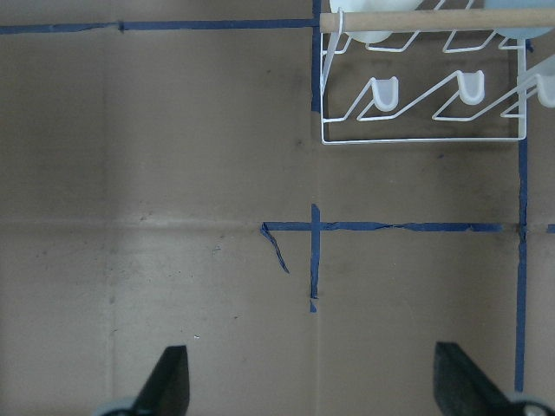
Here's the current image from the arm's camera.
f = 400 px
Q: In this picture, how far from the camera is pixel (x=337, y=140)?
A: 47.0 cm
Q: Using depth, how far is pixel (x=337, y=140) from pixel (x=173, y=341)?
A: 30.8 cm
Q: Depth to pixel (x=367, y=401), please.
A: 47.5 cm
Q: What depth does the camera see pixel (x=117, y=290) at?
A: 48.5 cm
Q: What's the depth to pixel (x=490, y=322)?
A: 46.7 cm
Q: Quick sanity check: pixel (x=173, y=341) more than 34 cm out from the camera? Write 1 for yes and 0 for no.
A: 1
Q: What's the camera depth reading for pixel (x=118, y=29)?
A: 48.1 cm
Q: depth from camera for pixel (x=314, y=267)
A: 47.5 cm
